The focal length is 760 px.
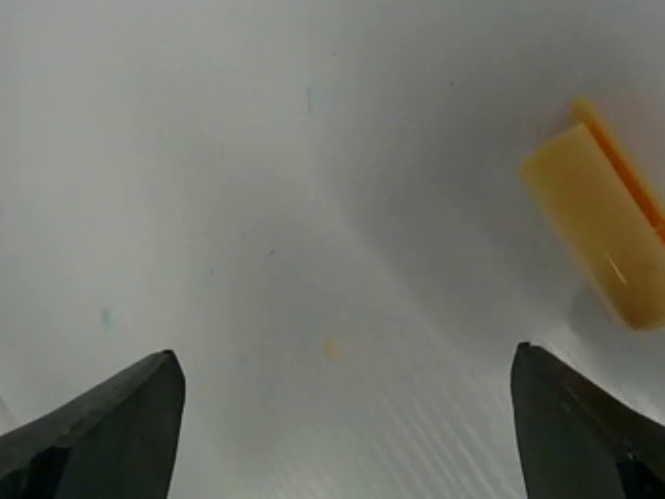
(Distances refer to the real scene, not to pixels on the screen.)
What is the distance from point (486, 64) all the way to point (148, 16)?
100 mm

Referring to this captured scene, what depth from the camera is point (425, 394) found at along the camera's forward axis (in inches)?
7.37

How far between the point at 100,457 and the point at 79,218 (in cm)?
15.1

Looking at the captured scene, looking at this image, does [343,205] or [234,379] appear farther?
[234,379]

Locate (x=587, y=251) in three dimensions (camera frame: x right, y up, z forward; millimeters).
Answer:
(49, 0, 141)

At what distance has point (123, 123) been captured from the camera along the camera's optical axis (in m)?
0.22

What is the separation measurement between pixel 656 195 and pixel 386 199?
0.06 m

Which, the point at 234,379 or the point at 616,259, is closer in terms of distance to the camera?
the point at 616,259

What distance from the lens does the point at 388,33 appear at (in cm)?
17.3

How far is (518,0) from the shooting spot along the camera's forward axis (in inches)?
6.11

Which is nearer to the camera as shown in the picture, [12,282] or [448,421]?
[448,421]

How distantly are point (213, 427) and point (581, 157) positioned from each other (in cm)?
14.2

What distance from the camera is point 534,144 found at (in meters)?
0.16

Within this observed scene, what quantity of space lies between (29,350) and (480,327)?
17.3 centimetres

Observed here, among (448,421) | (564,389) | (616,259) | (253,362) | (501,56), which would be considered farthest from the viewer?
(253,362)

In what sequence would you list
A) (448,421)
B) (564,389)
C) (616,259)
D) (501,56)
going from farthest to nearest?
(448,421), (501,56), (616,259), (564,389)

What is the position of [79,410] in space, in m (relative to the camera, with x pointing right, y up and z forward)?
(-0.037, -0.023, 0.111)

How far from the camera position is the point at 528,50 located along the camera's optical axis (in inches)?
6.15

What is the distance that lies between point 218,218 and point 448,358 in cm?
7.5

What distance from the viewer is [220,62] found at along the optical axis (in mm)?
200

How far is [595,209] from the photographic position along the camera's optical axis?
138mm

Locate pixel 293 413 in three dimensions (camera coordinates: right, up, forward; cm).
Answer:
(-1.1, -4.6, 21.2)

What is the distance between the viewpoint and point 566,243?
0.524 feet
